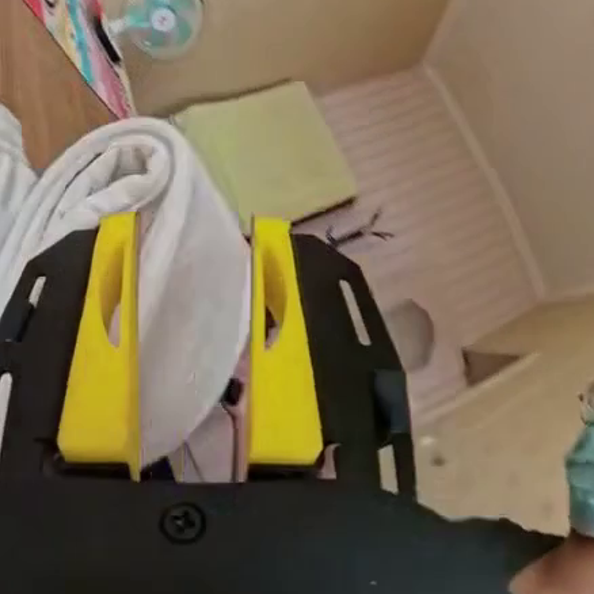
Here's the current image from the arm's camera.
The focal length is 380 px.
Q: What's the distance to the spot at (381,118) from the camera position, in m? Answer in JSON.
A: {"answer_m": 2.91}
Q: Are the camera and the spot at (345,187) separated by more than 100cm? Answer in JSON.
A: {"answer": true}
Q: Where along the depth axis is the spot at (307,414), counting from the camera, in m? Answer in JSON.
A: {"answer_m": 0.08}
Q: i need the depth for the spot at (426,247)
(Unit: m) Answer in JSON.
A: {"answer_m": 2.91}
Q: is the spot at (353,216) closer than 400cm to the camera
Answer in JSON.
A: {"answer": true}
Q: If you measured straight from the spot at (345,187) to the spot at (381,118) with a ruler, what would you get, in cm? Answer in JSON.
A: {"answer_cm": 83}
